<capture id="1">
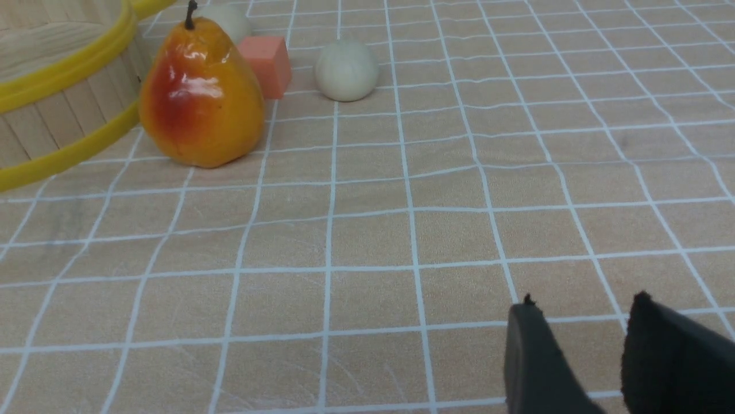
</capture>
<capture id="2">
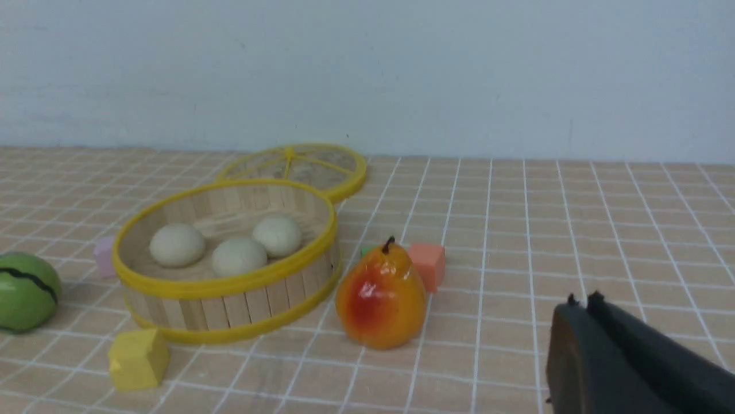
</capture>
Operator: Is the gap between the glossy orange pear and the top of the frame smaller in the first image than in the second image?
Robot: Yes
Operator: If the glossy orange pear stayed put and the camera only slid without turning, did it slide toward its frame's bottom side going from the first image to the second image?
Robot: No
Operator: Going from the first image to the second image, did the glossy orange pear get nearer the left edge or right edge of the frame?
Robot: Right edge
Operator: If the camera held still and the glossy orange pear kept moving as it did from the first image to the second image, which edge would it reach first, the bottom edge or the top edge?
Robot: The bottom edge
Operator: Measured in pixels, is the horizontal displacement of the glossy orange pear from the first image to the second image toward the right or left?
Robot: Right
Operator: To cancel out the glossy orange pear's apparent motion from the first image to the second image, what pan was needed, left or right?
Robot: Right
